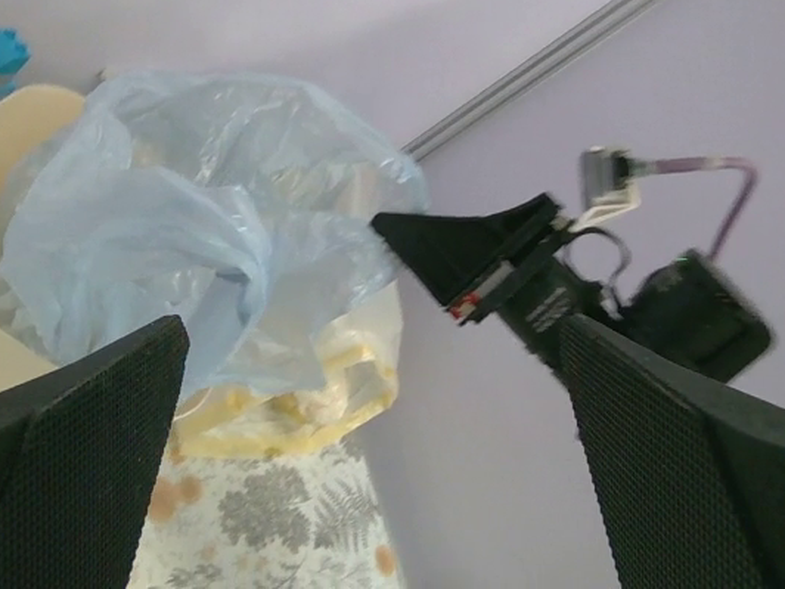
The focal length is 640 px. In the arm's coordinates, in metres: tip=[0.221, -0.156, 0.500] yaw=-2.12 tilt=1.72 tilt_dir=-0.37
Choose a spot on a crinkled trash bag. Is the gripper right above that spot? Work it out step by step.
Crinkled trash bag: pixel (188, 208)
Spot straight below the gripper: left of the image
Offset right in the image ≈ -0.005 m, after correcting for the viewing angle (in raw pixels, the point is right of the landing spot)
Offset up in the image ≈ 0.150 m
Image right, in the arm's axes = (cos(yaw), sin(yaw)) = (cos(-2.12), sin(-2.12)) = (-0.522, -0.853)
Image up, in the arm's axes = (-sin(yaw), cos(yaw)) = (0.853, -0.522)
Move = offset right * image right + offset up * image up = -0.005 * (-0.522, -0.853) + 0.150 * (0.853, -0.522) = (0.131, -0.074) m
Goal = tip + move = (0.221, -0.156) + (0.131, -0.074) = (0.352, -0.230) m
Distance to move = sqrt(0.131^2 + (-0.074)^2) = 0.150 m
Lined up (within 0.02 m)? 0.150 >= 0.02, so no
